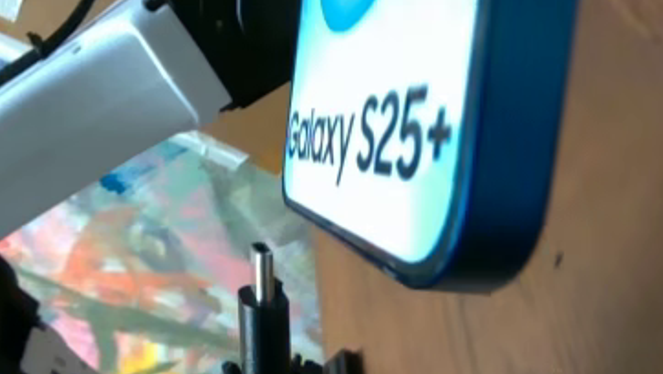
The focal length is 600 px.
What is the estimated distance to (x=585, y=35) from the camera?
569 millimetres

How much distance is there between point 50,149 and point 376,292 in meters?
0.470

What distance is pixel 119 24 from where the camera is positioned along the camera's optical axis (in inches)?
8.88

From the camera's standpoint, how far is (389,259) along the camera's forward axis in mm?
57

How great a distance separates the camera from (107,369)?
4.006ft

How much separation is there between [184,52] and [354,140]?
0.176 metres

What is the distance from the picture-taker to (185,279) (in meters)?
1.104

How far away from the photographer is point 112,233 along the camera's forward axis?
1029mm

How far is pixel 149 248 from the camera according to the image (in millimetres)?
1055

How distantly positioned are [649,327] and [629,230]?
73mm

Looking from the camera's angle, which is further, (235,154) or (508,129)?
(235,154)

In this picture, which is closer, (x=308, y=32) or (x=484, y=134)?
(x=484, y=134)

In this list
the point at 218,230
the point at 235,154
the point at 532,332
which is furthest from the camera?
the point at 218,230

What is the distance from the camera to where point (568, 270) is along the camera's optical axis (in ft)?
1.541

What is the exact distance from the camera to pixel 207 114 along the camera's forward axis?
24.2 cm

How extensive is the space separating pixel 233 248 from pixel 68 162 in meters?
0.833

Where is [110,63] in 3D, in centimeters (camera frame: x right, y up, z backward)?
(-8.8, 5.0, -22.9)

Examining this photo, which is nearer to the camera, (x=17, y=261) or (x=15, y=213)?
(x=15, y=213)

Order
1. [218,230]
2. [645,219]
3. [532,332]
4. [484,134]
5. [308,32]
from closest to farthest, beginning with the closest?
[484,134]
[308,32]
[645,219]
[532,332]
[218,230]

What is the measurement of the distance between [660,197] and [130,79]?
366mm

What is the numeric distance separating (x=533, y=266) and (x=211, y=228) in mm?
656

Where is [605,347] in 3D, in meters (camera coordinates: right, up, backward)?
(0.179, -0.106, -0.417)

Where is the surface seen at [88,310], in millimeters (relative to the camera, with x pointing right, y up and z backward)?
(-483, -246, -1125)
